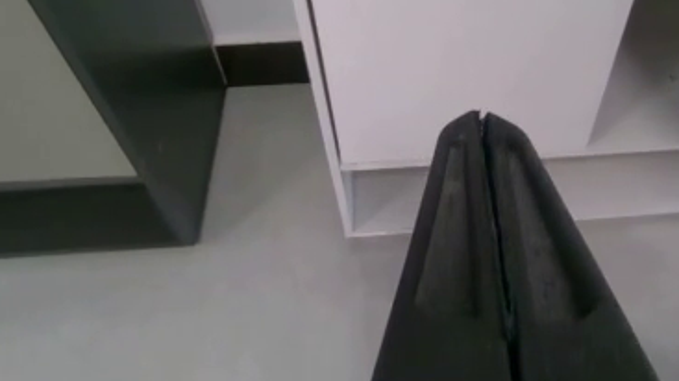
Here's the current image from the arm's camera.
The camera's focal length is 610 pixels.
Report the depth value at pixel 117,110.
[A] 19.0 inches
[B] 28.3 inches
[A] 19.0 inches
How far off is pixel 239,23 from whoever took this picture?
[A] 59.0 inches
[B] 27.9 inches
[B] 27.9 inches
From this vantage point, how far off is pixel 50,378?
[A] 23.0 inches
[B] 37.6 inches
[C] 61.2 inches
[A] 23.0 inches
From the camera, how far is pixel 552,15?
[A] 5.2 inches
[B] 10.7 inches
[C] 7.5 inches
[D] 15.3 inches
[D] 15.3 inches
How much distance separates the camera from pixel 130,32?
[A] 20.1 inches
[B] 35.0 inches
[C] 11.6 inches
[A] 20.1 inches
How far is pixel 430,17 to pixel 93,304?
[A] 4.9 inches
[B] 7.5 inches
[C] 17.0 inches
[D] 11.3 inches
[C] 17.0 inches
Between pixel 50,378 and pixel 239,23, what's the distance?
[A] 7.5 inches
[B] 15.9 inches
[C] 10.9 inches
[B] 15.9 inches
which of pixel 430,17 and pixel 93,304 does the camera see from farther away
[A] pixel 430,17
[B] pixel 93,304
[B] pixel 93,304
